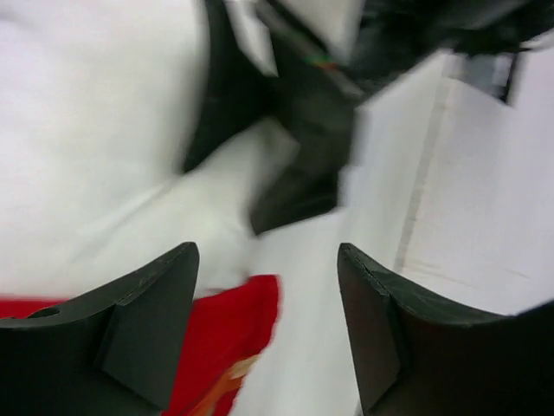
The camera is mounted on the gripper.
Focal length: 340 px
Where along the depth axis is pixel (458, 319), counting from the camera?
Estimated at 2.5 in.

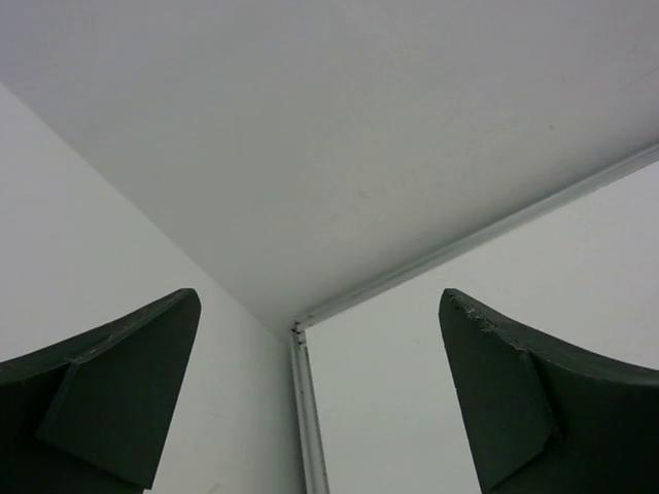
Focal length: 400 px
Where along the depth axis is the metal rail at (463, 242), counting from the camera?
Estimated at 34.2 in.

